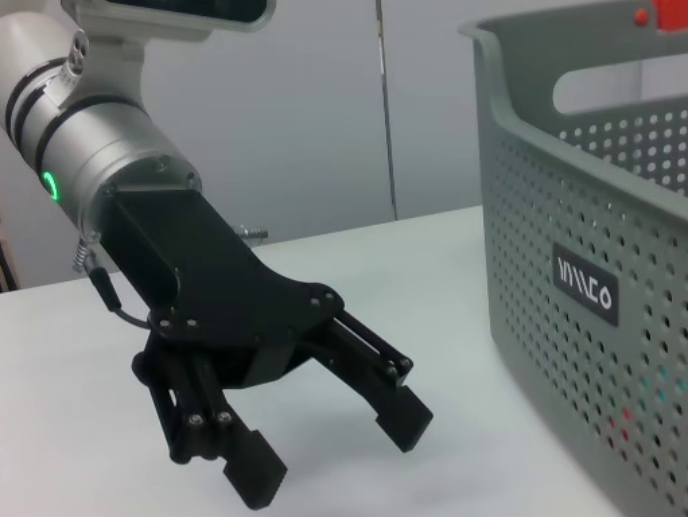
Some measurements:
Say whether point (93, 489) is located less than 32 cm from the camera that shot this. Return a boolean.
false
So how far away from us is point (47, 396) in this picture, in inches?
20.4 in
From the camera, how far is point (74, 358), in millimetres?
561 mm
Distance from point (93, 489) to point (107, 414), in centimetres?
7.4 cm
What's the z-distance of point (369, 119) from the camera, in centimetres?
80.1 cm
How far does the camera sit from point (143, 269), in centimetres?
34.5 cm
